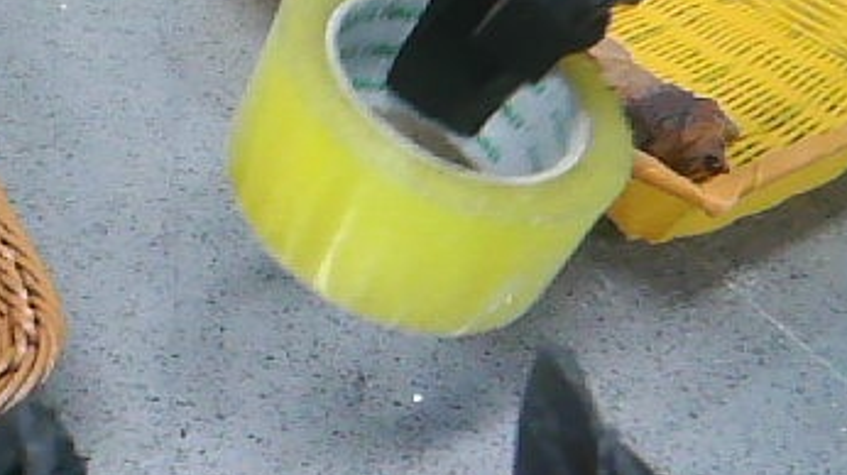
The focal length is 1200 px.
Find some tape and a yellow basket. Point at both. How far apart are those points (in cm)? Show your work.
Tape: at (432, 231), depth ≈ 30.9 cm
Yellow basket: at (813, 11), depth ≈ 64.5 cm
Offset across the image ≈ 26.0 cm
Depth offset = 64.5 − 30.9 = 33.6 cm
Distance = √(offset across the image² + depth offset²) = √(26.0² + 33.6²) = 42.5 cm
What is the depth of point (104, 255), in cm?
47.0
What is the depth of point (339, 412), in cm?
41.8
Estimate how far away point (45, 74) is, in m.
0.56
